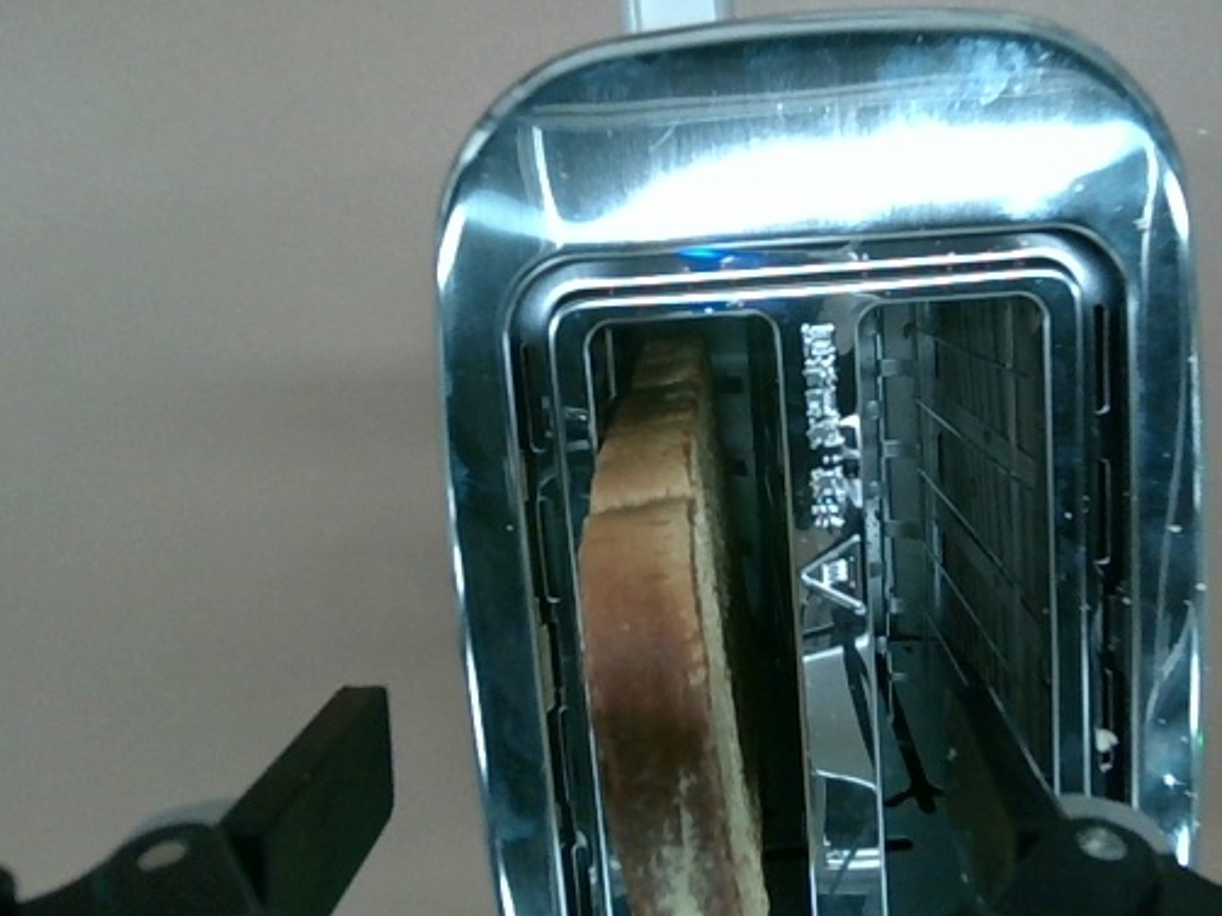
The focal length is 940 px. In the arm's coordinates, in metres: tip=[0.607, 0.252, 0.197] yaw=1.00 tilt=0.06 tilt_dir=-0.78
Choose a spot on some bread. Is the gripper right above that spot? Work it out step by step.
Bread: at (659, 606)
Where the gripper would land: (670, 706)
Gap right in the image ≈ 0.001 m
Gap up in the image ≈ 0.027 m
Image right, in the arm's axes = (cos(yaw), sin(yaw)) = (cos(1.00), sin(1.00)) = (0.540, 0.841)
Image up, in the arm's axes = (-sin(yaw), cos(yaw)) = (-0.841, 0.540)
Move = gap right * image right + gap up * image up = 0.001 * (0.540, 0.841) + 0.027 * (-0.841, 0.540) = (-0.022, 0.015) m
Target = tip + move = (0.607, 0.252) + (-0.022, 0.015) = (0.585, 0.267) m
Distance to move = sqrt((-0.022)^2 + 0.015^2) = 0.027 m
Lined up (within 0.02 m)? 0.027 >= 0.02, so no
